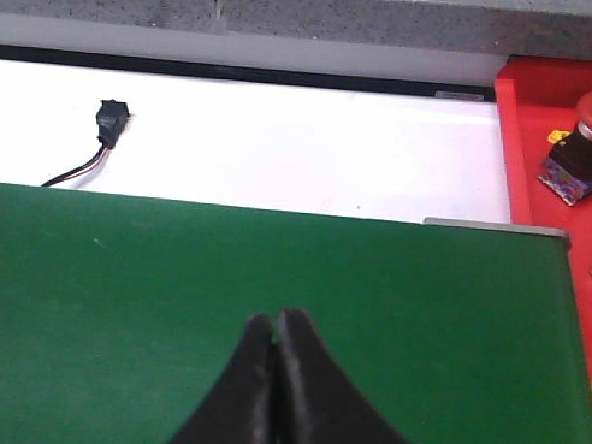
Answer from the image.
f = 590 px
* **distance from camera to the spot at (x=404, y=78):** 48.6 cm
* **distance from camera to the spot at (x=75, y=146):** 45.0 cm
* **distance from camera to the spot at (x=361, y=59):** 47.1 cm
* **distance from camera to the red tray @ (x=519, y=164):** 40.6 cm
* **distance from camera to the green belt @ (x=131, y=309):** 30.2 cm
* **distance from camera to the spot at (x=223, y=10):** 42.4 cm
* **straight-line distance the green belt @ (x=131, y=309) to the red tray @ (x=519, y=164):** 26.9 cm
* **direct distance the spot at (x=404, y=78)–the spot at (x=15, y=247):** 32.1 cm
